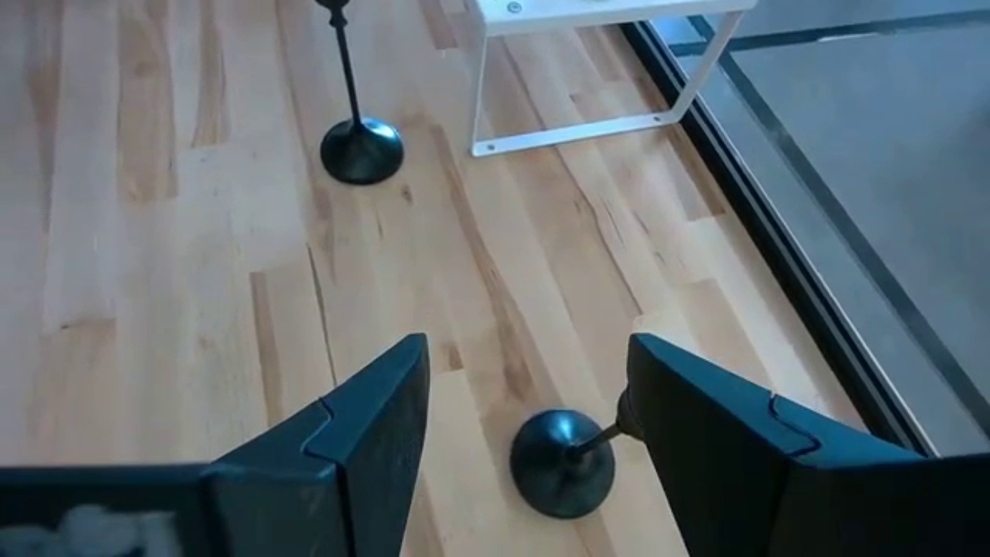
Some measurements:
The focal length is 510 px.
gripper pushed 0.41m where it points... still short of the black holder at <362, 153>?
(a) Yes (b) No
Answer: b
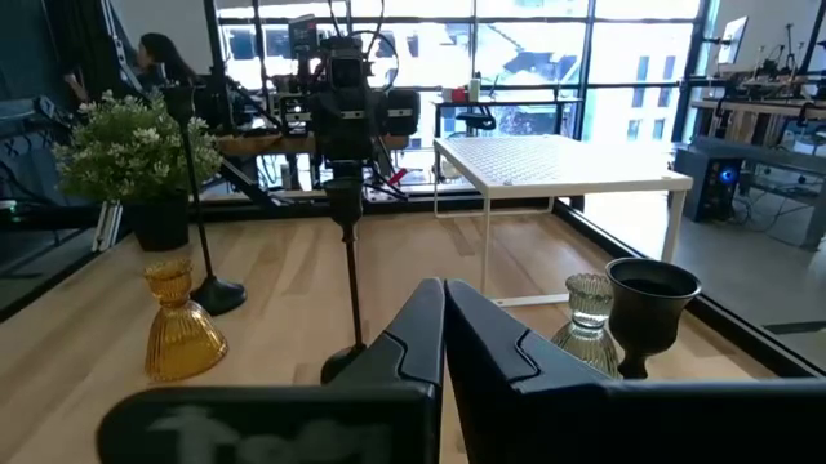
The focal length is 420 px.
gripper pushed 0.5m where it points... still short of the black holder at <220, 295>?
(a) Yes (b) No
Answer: b
